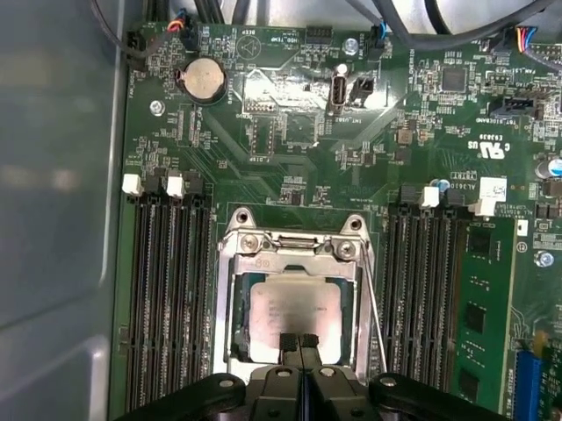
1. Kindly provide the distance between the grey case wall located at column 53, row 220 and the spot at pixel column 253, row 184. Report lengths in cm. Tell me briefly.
It's about 8.6 cm.
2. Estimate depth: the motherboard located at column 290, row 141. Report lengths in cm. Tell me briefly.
17.3 cm or so.
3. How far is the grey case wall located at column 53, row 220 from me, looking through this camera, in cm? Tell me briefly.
About 13.0 cm.
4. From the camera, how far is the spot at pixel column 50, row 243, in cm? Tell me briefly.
Looks like 13.0 cm.
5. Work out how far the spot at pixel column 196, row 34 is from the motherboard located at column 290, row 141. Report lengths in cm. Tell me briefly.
Estimated: 6.9 cm.
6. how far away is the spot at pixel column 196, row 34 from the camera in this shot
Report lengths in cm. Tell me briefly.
The camera is 16.9 cm from the spot at pixel column 196, row 34.
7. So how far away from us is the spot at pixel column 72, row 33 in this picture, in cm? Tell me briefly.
Somewhere near 13.4 cm.
